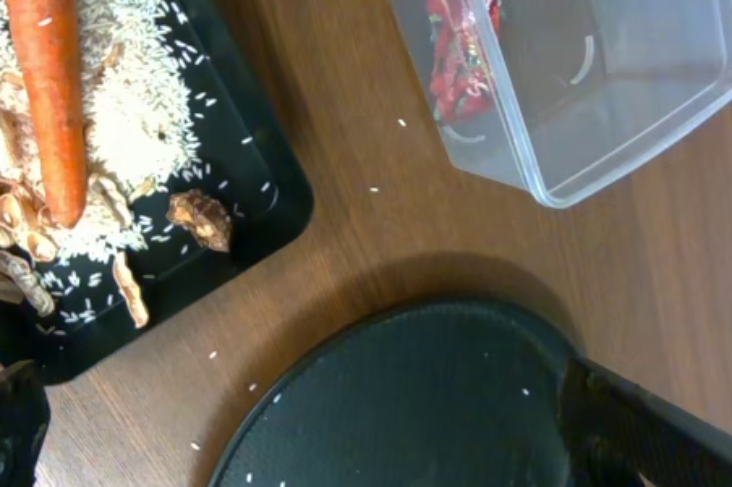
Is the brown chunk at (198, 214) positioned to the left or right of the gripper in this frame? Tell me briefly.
Pretty sure it's left.
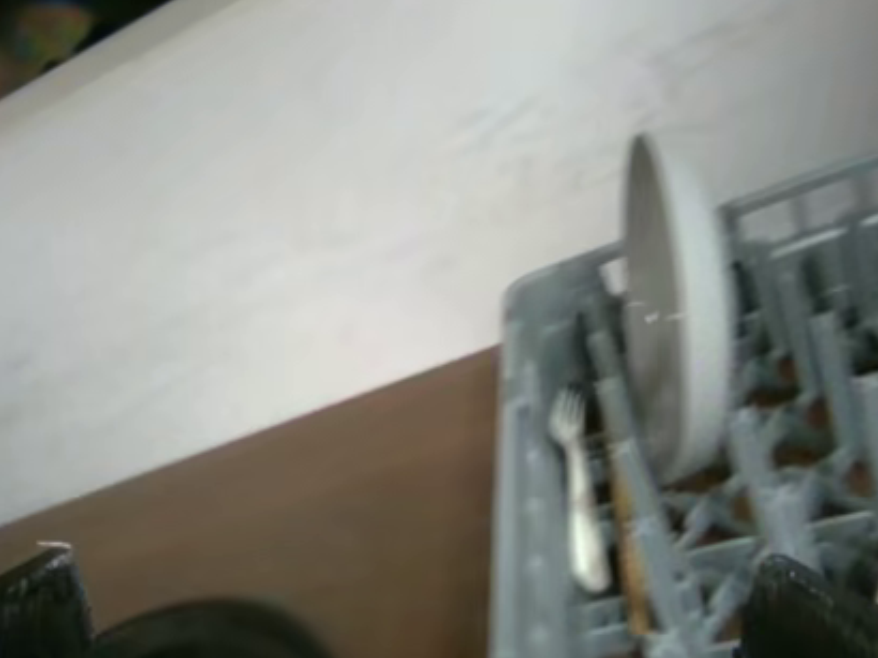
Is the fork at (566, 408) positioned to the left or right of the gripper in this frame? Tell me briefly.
Pretty sure it's right.
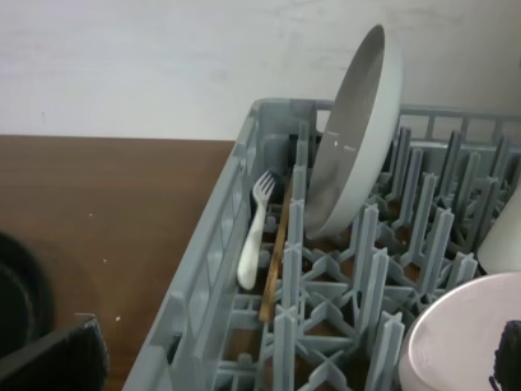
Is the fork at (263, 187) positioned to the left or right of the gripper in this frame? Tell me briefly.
Pretty sure it's left.
